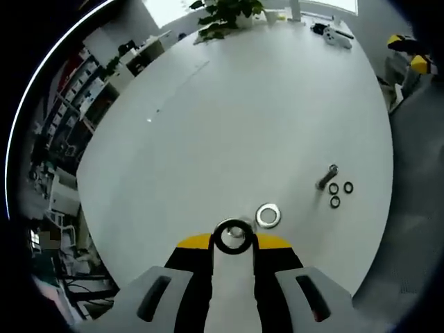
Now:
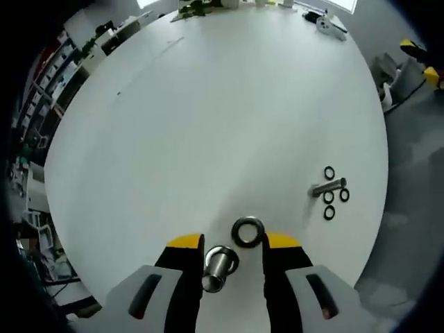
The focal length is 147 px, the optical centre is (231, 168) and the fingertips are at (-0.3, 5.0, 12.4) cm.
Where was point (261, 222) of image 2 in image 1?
[278, 209]
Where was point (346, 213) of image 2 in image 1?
[351, 204]
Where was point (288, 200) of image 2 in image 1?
[298, 193]
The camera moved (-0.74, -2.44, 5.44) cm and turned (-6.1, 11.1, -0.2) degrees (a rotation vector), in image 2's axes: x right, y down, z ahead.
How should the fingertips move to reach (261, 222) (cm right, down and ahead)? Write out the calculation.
Same point in image 1: (278, 209)
Lens distortion: small
Without the rotation = (278, 209) rotated by (6.1, -11.1, 0.2) degrees = (247, 191)
Disparity in y = 191 - 222 = -31 px
Pixels from centre = 191 - 168 = 23 px
Depth = (focal length · move down - pixels from centre · move ahead) / disparity = (147 · (-2.44) - 23 · 5.44) / (-31) = (-358.68 - 125.12) / (-31) = -483.8 / (-31) = 15.6 cm
Right of the camera ≈ 3.4 cm
Down from the camera ≈ 6.1 cm
Offset = (right, down, depth) - fingertips = (3.4, 6.1, 15.6) - (-0.3, 5.0, 12.4) = (3.7, 1.1, 3.2) cm
Between the fingers? no
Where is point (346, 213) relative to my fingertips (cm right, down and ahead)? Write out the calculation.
Same point in image 1: (351, 204)
Lens distortion: noticeable, but triangulation still works here
Without the rotation = (351, 204) rotated by (6.1, -11.1, 0.2) degrees = (308, 185)
Disparity in x = 308 - 346 = -38 px
Pixels from centre = 308 - 231 = 77 px
Depth = (focal length · move right - pixels from centre · move ahead) / disparity = (147 · (-0.74) - 77 · 5.44) / (-38) = (-108.78 - 418.88) / (-38) = -527.66 / (-38) = 13.9 cm
Right of the camera ≈ 14.8 cm
Down from the camera ≈ 5.7 cm
Offset = (right, down, depth) - fingertips = (14.8, 5.7, 13.9) - (-0.3, 5.0, 12.4) = (15.1, 0.7, 1.5) cm
Between the fingers? no
